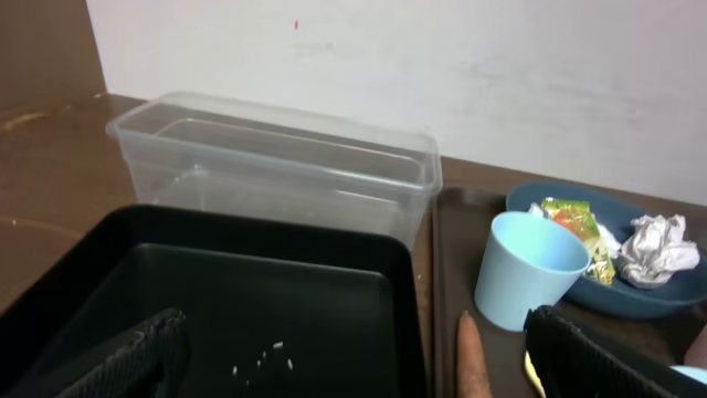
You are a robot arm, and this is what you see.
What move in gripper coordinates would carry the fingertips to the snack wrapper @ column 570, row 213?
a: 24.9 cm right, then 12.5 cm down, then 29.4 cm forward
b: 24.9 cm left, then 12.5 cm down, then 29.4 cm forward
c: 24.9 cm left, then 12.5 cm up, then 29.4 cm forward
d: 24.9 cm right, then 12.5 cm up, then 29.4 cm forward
a
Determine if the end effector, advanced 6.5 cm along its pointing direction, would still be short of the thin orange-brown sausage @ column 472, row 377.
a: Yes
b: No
a
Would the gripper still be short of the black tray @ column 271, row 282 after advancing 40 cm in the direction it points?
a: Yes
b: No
b
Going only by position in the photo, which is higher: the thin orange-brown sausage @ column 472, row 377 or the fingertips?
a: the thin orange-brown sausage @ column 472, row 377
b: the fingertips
b
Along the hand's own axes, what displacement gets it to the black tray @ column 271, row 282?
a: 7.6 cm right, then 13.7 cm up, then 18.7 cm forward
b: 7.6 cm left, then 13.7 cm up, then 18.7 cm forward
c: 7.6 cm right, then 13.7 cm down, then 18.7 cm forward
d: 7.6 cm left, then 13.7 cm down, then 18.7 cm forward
d
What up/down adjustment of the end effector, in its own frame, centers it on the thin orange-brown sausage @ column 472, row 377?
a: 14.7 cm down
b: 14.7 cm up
a
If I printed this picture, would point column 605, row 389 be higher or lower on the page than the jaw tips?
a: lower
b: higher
a
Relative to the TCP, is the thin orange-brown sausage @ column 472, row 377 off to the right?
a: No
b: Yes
b
